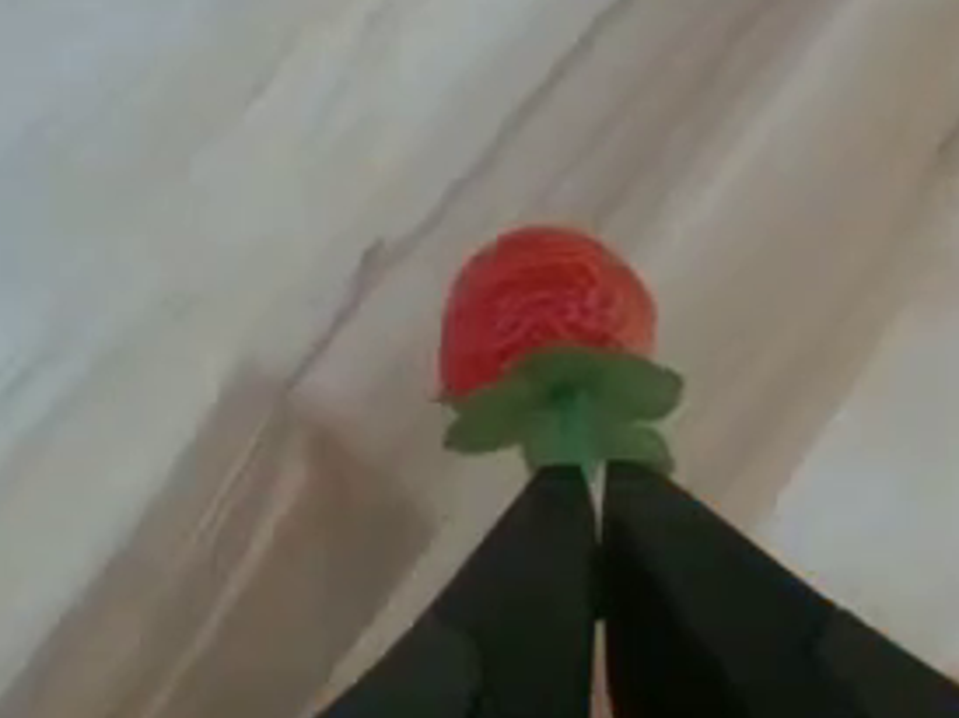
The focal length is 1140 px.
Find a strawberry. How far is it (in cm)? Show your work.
Position in the image: (561, 390)
Endpoints: (442, 348), (649, 348)
Apparent size = 649 − 442 = 207 px
Actual size ≈ 2.5 cm
Distance from the camera = focal length × actual size ÷ apparent size = 1140 × 2.5 ÷ 207 = 13.8 cm
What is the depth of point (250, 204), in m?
0.17
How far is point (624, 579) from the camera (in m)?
0.09
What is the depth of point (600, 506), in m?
0.10
